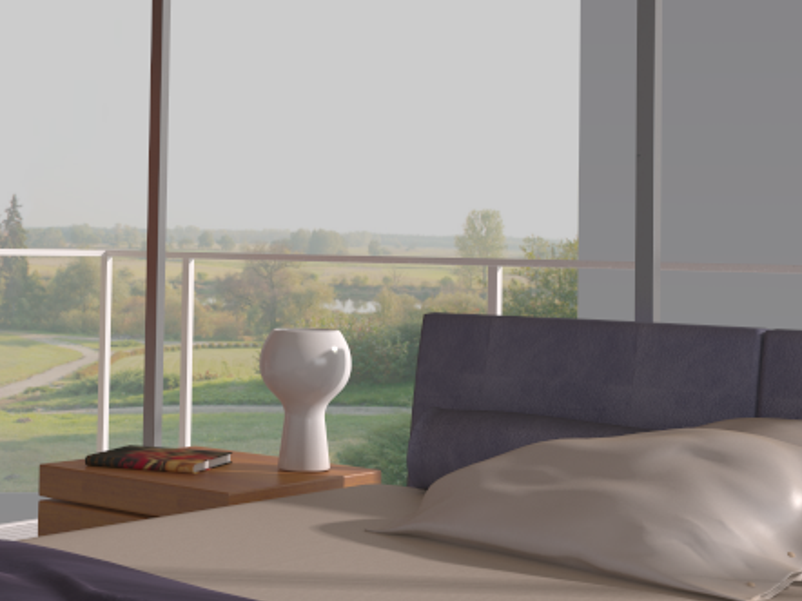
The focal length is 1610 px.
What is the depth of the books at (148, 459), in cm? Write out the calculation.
Edges: (86, 456), (230, 463)
True span ≈ 35.5 cm
Span in pixels = √((230 - 86)² + (463 - 456)²) = 144 px
Depth = focal length × true span / span in pixels = 1610 × 35.5 / 144 = 396.9 cm
